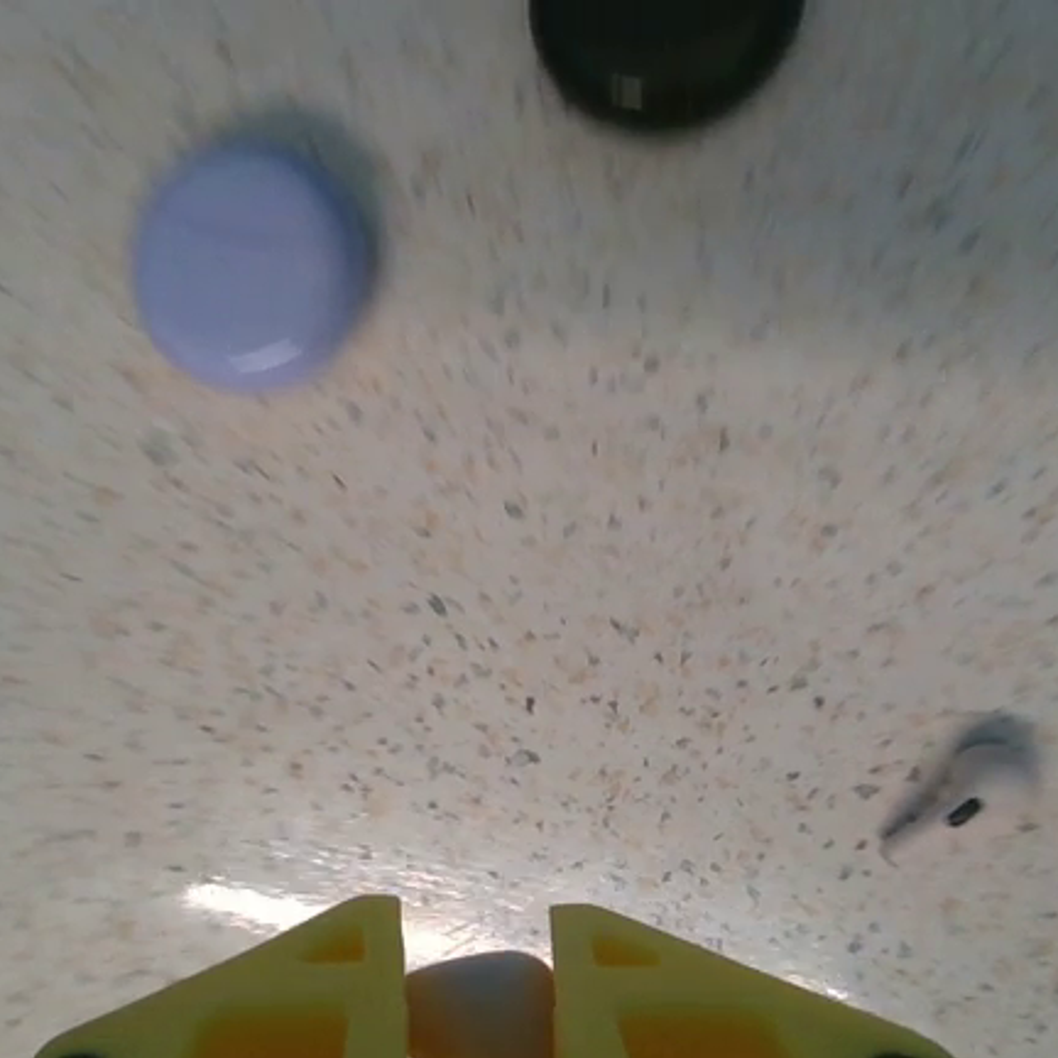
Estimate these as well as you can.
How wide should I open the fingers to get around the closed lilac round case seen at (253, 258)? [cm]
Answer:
about 4.8 cm
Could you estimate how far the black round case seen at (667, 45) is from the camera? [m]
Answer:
about 0.167 m
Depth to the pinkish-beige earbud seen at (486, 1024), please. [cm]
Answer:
about 8.4 cm
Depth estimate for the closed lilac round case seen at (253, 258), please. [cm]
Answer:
about 18.6 cm
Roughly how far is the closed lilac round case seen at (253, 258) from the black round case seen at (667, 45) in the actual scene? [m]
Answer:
about 0.085 m
